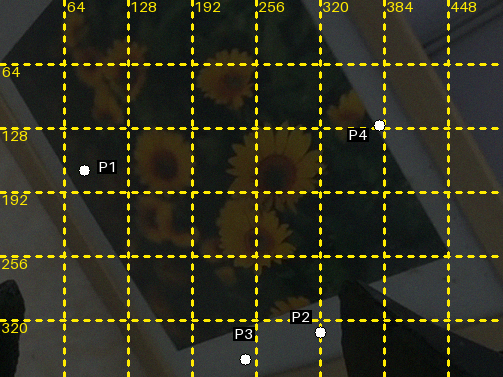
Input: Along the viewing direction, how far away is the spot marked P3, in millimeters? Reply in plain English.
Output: Relative to the camera, the spot marked P3 sits at a depth of 455 mm.
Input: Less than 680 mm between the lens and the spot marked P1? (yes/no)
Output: Yes
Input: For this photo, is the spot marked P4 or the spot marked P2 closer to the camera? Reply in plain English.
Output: In the depth comparison of the spot marked P4 and the spot marked P2, the closer one is the spot marked P4.
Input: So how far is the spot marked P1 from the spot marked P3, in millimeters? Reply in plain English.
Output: As the crow flies, the spot marked P1 to the spot marked P3 is 208 mm.
